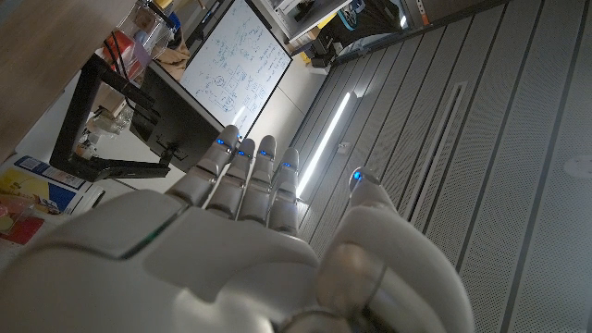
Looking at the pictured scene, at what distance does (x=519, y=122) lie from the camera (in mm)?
1208

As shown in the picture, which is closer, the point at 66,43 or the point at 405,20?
the point at 66,43

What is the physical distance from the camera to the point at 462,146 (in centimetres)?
135.5

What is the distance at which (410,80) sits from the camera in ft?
6.303

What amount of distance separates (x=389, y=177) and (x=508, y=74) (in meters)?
0.964

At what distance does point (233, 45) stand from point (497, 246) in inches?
93.00

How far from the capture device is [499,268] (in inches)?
38.86

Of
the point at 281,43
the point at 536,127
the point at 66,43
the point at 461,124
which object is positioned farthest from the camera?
the point at 281,43

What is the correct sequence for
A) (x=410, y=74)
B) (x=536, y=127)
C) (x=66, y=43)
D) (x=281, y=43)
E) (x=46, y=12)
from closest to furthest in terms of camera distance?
1. (x=46, y=12)
2. (x=66, y=43)
3. (x=536, y=127)
4. (x=410, y=74)
5. (x=281, y=43)

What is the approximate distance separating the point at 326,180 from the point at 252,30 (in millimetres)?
1578

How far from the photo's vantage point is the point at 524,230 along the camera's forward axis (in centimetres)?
98.9

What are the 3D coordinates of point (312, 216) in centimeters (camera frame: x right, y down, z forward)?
(19.0, 39.6, 193.6)

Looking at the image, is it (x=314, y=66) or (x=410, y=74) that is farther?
(x=314, y=66)

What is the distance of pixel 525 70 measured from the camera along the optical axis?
1.316 metres

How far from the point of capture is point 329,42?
2.417 metres

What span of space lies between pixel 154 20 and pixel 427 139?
1717 mm

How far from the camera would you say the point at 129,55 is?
683 mm

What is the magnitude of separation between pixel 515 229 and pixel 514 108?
71.8cm

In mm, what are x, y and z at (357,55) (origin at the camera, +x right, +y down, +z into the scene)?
(855, -1406, 2680)

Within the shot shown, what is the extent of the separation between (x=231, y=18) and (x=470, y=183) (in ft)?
7.411

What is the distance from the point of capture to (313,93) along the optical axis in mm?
2834

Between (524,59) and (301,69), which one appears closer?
(524,59)

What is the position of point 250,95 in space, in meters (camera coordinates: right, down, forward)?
(-0.439, -0.735, 2.150)
